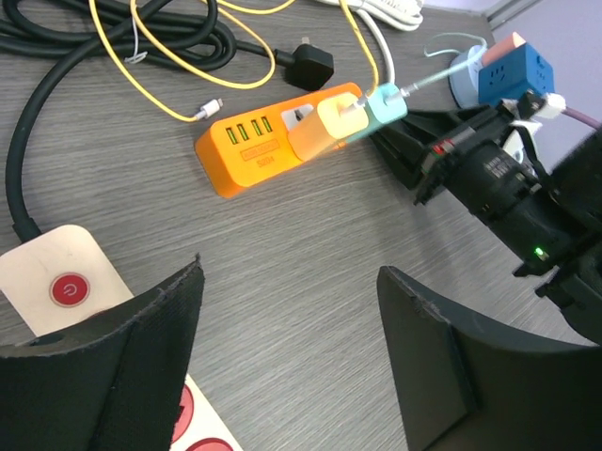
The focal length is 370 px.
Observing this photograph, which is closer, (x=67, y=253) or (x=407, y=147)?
(x=67, y=253)

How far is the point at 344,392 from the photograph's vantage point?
0.974 ft

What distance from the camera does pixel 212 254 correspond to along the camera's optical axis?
0.260 metres

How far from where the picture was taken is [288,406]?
26.8 cm

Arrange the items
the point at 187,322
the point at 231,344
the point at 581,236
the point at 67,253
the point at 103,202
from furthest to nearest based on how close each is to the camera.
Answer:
1. the point at 581,236
2. the point at 231,344
3. the point at 103,202
4. the point at 67,253
5. the point at 187,322

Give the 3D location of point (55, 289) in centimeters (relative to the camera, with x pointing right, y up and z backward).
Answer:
(-12.3, -3.1, -18.2)

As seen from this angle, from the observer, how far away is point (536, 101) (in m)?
0.347

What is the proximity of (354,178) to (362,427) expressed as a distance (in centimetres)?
21.5

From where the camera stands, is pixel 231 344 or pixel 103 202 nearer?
pixel 103 202

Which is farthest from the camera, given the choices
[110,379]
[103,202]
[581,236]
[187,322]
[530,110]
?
[530,110]

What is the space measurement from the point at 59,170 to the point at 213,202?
9.6 cm

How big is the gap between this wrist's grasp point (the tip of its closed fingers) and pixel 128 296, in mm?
106

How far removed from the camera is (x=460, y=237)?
0.425 meters

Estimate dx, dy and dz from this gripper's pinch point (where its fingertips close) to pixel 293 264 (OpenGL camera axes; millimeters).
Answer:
(-3, -11, -146)

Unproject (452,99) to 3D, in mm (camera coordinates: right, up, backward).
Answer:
(196, 167, -476)

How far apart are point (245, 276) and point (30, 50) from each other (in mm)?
191

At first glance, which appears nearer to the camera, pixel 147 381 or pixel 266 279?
pixel 147 381

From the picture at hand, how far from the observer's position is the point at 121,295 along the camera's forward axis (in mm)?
198

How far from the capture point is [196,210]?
0.854ft

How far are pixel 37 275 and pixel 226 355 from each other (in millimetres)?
124

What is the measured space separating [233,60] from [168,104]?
7.4cm

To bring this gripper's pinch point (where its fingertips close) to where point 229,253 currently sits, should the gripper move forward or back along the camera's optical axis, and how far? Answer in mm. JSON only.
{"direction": "forward", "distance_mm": 119}

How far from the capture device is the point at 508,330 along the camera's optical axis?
0.084 metres

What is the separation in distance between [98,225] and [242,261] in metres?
0.097

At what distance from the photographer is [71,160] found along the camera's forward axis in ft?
0.734

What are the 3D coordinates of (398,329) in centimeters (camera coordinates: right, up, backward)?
(3.2, -3.4, -12.3)

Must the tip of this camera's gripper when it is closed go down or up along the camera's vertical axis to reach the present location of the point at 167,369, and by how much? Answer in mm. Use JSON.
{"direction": "down", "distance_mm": 24}
